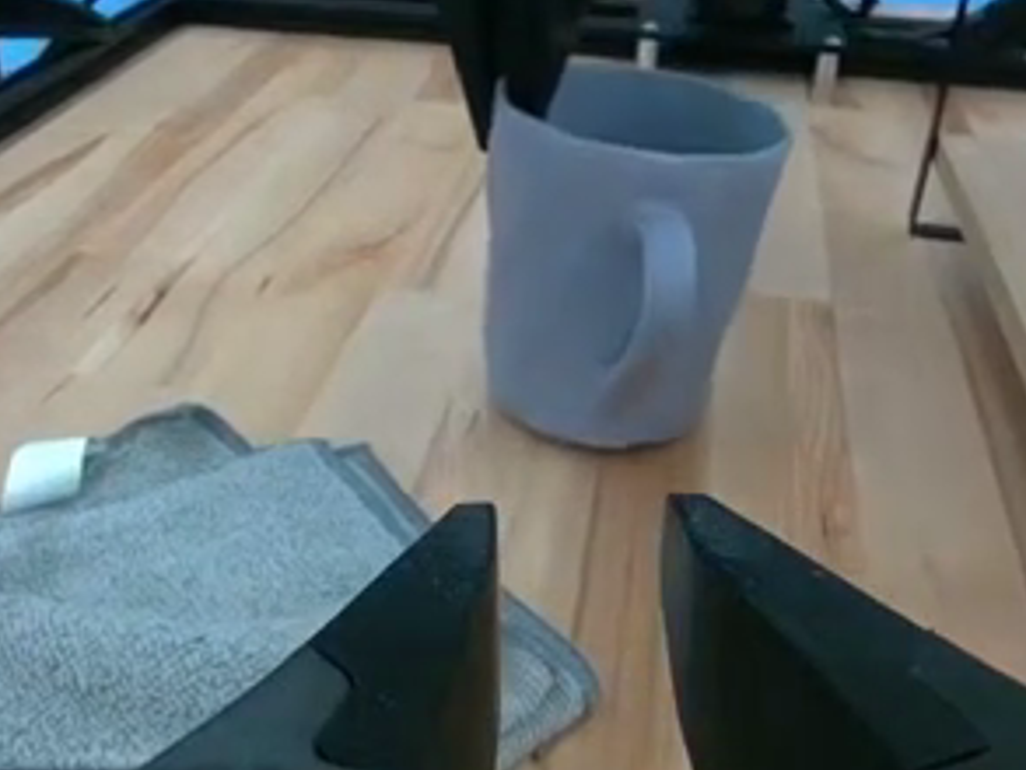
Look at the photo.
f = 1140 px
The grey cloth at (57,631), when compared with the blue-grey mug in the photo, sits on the left.
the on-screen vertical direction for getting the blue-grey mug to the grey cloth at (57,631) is down
